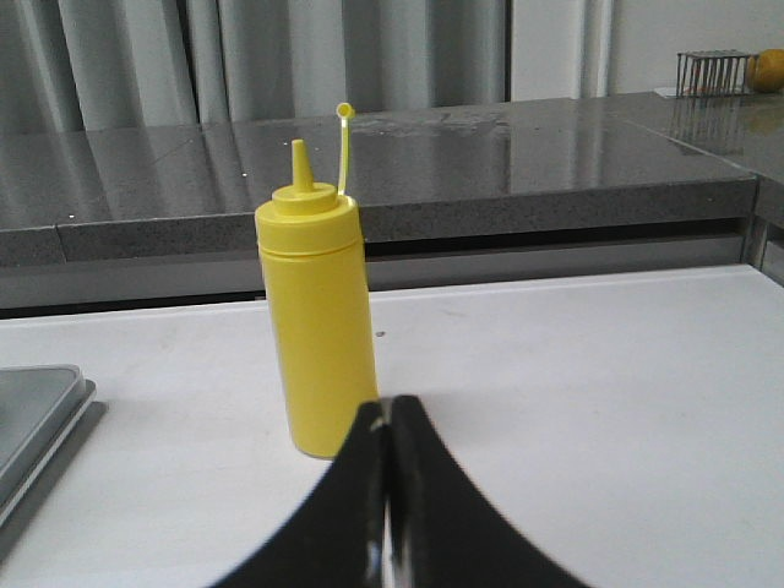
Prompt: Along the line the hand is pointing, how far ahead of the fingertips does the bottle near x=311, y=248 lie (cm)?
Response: About 22.1 cm.

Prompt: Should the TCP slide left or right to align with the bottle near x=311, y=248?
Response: Left.

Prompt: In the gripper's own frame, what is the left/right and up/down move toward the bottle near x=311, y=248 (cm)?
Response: Left 4.7 cm, down 3.0 cm.

